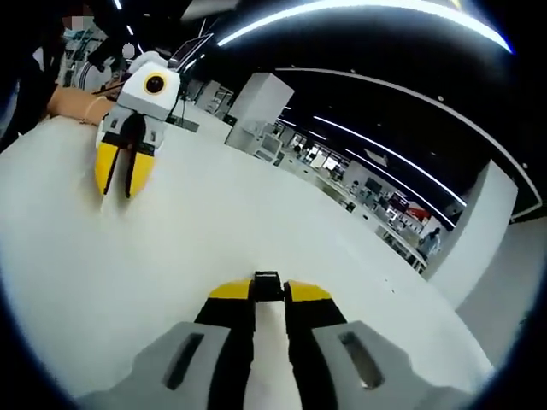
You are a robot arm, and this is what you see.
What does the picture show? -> A wide-angle view across a white tabletop in a large room with a dark ceiling and strip lights, with gripper jaws at the bottom and a person's arm by another yellow-tipped gripper at the upper left.
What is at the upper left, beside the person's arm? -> A white gripper with yellow-tipped jaws
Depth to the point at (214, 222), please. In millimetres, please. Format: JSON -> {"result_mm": 180}
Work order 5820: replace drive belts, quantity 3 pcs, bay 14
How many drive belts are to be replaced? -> 3 pcs
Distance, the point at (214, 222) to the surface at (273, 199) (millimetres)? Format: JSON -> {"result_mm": 199}
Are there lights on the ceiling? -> Yes, there are bright strip lights on the ceiling.
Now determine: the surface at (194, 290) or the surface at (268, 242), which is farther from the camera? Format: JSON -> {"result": "surface at (268, 242)"}
